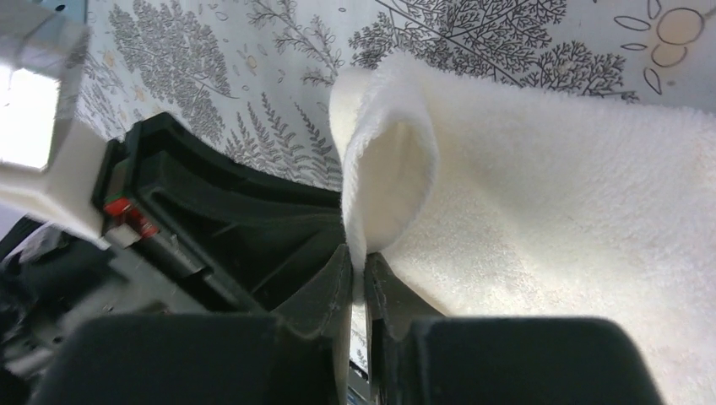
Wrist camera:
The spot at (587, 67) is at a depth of 4.9 in.
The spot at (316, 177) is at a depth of 9.6 in.
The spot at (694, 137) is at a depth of 4.5 in.
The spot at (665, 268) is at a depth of 5.3 in.
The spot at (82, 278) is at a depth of 6.1 in.
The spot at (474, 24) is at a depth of 5.5 in.
